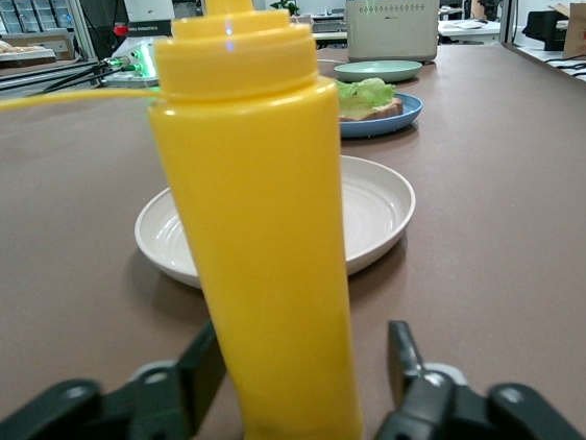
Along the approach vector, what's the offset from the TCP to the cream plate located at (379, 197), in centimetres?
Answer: 16.4 centimetres
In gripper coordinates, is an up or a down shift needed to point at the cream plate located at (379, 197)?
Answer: up
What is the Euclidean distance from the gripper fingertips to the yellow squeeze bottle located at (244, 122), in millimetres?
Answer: 114 millimetres
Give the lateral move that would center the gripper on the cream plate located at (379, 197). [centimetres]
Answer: 4.6 centimetres to the right
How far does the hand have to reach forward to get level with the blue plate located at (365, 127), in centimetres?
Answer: 34.6 centimetres
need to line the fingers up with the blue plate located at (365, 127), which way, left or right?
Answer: right
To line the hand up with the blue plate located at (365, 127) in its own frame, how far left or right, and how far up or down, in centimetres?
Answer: 5.0 centimetres to the right; 9.9 centimetres up
